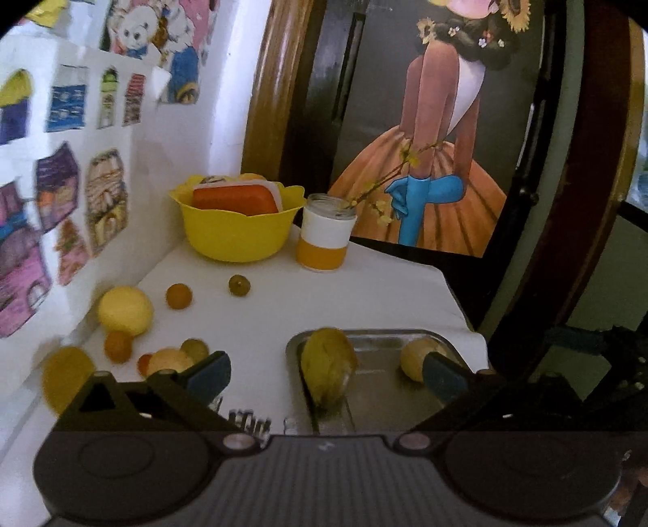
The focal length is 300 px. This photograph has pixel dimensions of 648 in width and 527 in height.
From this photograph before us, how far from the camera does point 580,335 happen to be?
175 millimetres

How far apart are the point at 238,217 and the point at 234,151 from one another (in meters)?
0.252

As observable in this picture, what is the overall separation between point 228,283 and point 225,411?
0.680 ft

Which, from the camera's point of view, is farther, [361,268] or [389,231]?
[389,231]

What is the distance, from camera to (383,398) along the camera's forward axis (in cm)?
28.3

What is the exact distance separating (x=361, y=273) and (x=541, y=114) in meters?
0.904

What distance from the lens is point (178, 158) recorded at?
0.406 meters

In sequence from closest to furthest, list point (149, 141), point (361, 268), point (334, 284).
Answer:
point (149, 141) → point (334, 284) → point (361, 268)

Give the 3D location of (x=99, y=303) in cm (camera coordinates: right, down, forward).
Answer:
(-23.8, 2.3, 24.9)

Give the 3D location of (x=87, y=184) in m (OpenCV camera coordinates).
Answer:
(-0.229, -0.092, 0.209)

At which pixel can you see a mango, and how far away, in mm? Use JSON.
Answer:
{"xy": [328, 371], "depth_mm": 254}

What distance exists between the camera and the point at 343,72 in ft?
2.070

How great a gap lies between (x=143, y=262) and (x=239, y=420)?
0.874ft

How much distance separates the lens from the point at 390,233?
2.928 ft

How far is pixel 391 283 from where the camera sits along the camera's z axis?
1.637 feet

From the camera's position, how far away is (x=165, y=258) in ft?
1.386

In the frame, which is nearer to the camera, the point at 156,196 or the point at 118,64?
the point at 118,64

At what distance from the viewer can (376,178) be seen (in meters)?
0.797
